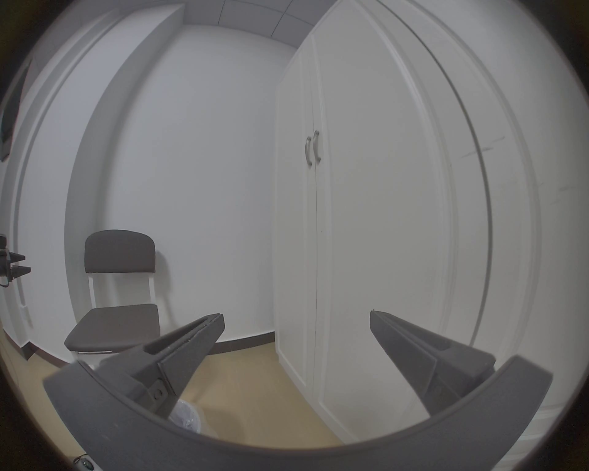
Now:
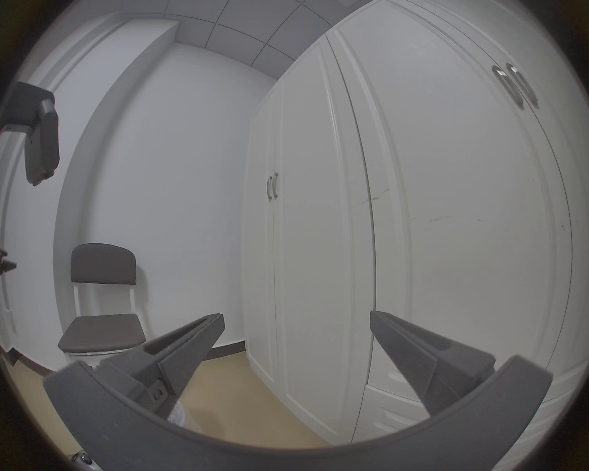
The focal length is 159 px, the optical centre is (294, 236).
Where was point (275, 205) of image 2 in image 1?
[318, 171]
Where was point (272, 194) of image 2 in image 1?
[313, 158]
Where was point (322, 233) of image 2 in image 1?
[399, 203]
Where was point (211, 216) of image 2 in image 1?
[237, 195]
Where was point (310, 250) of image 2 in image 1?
[377, 230]
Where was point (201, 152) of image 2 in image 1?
[224, 125]
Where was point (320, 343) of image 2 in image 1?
[380, 359]
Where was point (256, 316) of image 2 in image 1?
[290, 311]
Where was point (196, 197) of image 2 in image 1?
[220, 174]
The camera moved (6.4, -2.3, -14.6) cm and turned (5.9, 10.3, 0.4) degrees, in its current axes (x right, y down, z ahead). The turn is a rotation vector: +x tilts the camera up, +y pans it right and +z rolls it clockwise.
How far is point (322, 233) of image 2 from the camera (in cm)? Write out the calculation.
In image 1: (399, 203)
Lens distortion: too large to triangulate
Depth by eye ≈ 43.0 cm
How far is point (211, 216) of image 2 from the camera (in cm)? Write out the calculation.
In image 1: (237, 195)
Lens distortion: too large to triangulate
Depth by eye ≈ 102.6 cm
